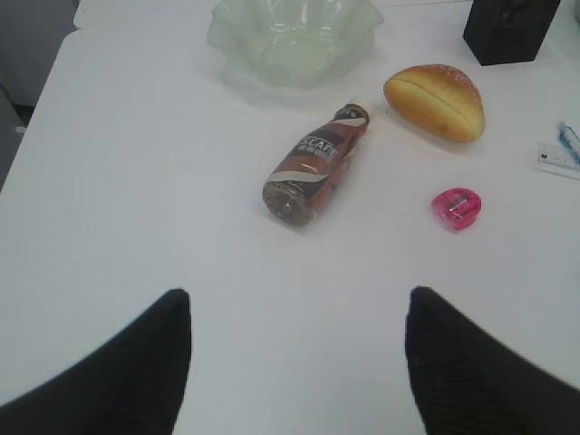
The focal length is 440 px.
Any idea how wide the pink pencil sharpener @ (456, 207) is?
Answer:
About 1.7 in across.
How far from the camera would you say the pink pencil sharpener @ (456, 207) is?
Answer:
It's about 16.4 in away.
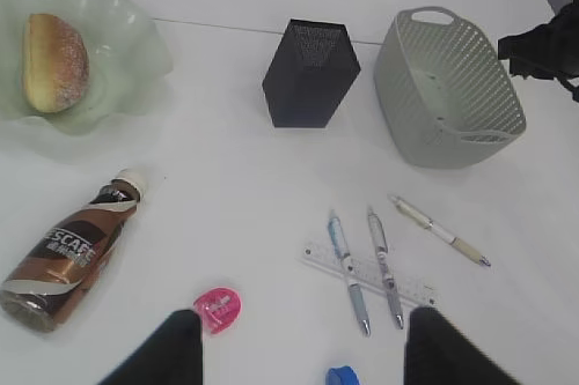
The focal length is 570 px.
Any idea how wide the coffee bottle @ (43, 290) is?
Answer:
About 2.1 in across.
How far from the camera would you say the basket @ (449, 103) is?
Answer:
It's about 32.9 in away.
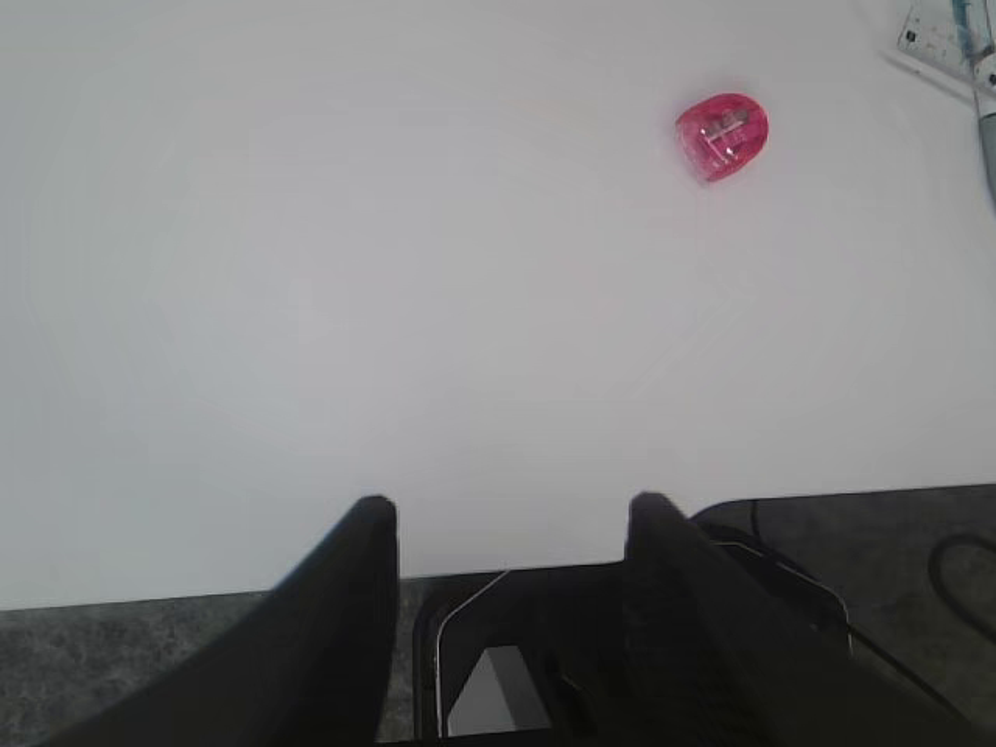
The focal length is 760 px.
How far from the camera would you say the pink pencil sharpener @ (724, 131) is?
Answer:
It's about 14.5 in away.
